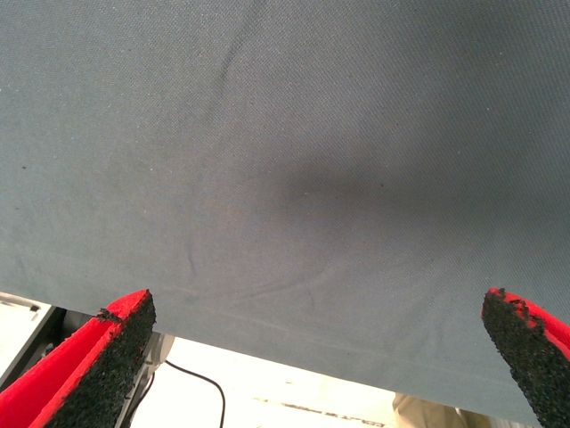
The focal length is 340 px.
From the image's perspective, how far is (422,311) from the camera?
0.215 meters

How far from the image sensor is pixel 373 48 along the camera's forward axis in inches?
5.04

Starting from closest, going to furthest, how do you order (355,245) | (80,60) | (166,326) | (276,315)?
(80,60)
(355,245)
(276,315)
(166,326)

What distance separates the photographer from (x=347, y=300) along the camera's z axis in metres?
0.217

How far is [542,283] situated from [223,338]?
0.214m

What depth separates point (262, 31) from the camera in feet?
0.425

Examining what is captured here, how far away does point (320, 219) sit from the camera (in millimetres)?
181

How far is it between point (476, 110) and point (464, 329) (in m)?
0.149

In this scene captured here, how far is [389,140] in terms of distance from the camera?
0.490 ft

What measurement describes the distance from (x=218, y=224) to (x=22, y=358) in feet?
1.487

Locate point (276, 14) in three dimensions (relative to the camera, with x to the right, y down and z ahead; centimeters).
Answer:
(-0.5, -7.2, 12.5)

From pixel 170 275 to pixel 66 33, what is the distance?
14.5 centimetres

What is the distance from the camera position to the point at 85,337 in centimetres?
7.5

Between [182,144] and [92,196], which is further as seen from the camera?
[92,196]

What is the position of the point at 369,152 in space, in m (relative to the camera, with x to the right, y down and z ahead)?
(0.035, -0.025, 0.154)

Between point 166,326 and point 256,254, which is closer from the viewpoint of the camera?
point 256,254

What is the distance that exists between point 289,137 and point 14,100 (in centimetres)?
13.2

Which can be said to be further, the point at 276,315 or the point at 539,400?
the point at 276,315

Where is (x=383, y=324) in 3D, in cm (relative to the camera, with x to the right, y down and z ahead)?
(6.2, 7.7, 22.7)

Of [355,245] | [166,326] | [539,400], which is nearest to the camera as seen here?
[539,400]

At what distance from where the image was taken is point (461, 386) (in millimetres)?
261

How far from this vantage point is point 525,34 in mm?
119

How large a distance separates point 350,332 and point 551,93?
7.01 inches
